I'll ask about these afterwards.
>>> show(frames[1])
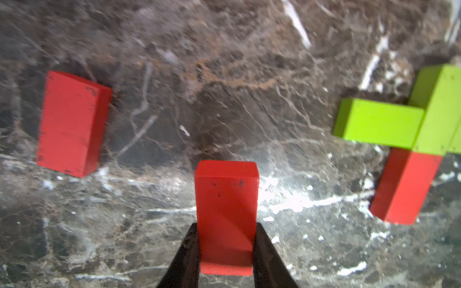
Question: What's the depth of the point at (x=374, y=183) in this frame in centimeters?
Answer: 14.6 cm

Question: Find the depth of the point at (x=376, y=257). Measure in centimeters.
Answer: 16.5 cm

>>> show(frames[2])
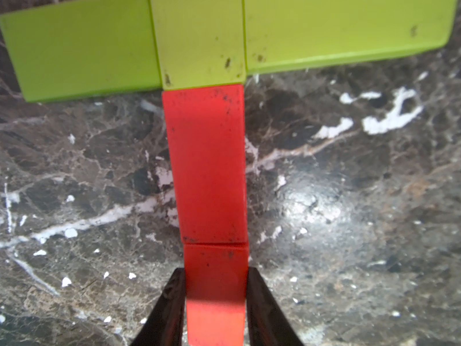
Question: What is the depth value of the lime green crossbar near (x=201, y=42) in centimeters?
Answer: 6.2 cm

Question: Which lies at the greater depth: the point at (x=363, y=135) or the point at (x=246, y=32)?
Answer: the point at (x=363, y=135)

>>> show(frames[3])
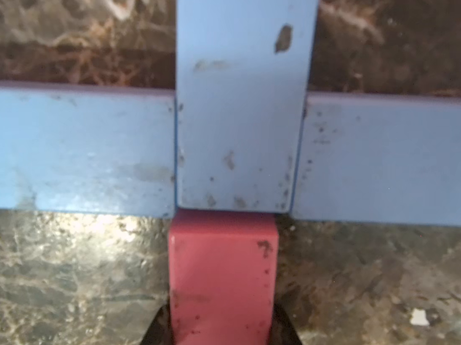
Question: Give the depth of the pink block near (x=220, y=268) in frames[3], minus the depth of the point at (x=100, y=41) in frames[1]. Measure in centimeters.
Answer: -3.5 cm

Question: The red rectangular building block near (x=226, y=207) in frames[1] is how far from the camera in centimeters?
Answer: 7.6 cm

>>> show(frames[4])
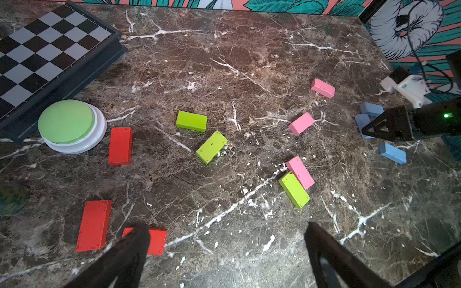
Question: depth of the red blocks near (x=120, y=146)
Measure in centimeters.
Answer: 27.5 cm

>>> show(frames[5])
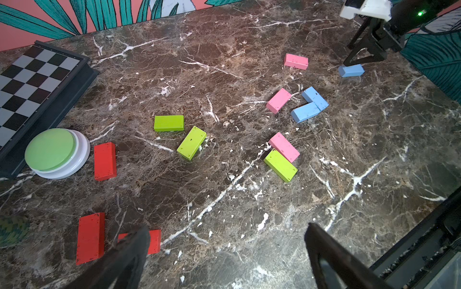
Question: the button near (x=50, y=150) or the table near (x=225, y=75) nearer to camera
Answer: the button

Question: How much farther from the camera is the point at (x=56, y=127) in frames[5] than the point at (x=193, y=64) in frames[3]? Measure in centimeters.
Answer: 26.4 cm

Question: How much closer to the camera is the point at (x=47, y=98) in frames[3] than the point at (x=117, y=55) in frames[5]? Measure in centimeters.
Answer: 34.4 cm

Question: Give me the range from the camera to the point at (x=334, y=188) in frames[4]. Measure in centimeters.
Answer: 35.1 cm

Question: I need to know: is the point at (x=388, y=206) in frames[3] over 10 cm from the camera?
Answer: no

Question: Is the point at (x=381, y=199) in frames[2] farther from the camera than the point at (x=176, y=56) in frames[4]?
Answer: no

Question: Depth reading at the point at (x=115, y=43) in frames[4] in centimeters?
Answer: 33.4 cm

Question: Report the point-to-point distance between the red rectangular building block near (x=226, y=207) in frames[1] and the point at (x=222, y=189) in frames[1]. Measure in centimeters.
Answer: 0.9 cm

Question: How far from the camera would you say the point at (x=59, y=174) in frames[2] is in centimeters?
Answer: 9.3 cm

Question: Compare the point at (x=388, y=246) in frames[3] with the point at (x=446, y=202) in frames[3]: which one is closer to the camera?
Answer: the point at (x=446, y=202) in frames[3]

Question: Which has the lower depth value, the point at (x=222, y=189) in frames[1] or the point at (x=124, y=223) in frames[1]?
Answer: the point at (x=222, y=189) in frames[1]

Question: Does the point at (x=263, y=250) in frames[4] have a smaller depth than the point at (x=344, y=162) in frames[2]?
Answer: no

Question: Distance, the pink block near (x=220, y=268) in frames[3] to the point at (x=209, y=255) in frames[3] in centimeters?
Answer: 0.4 cm

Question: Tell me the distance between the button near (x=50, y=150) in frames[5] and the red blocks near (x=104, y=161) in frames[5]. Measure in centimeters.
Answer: 8.2 cm

